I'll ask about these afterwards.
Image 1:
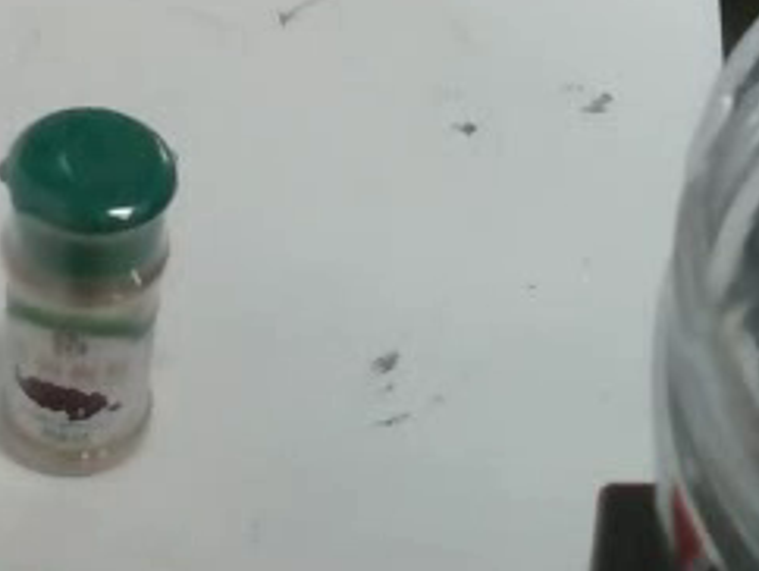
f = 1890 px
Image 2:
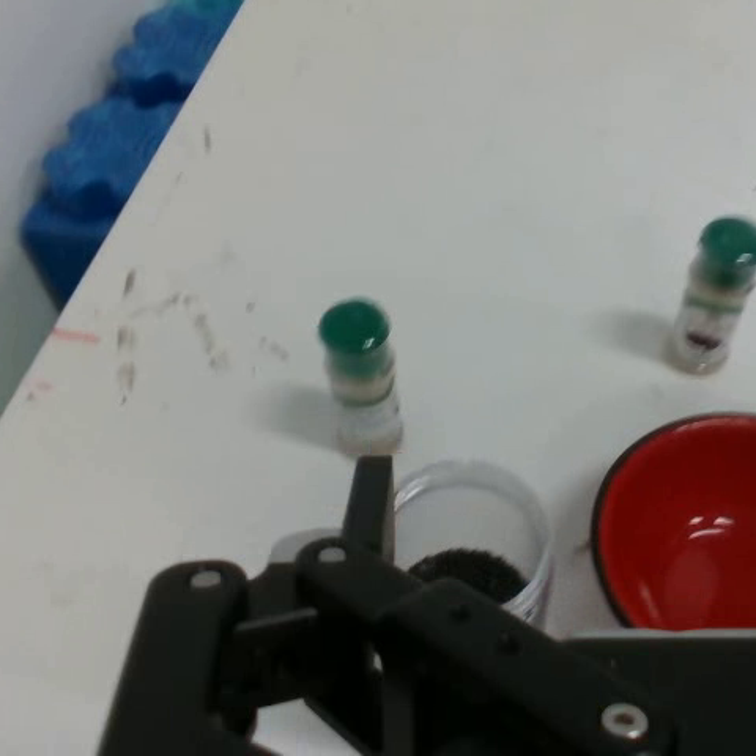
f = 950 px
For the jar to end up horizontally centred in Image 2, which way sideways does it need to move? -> Left
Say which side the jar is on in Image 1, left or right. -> Left
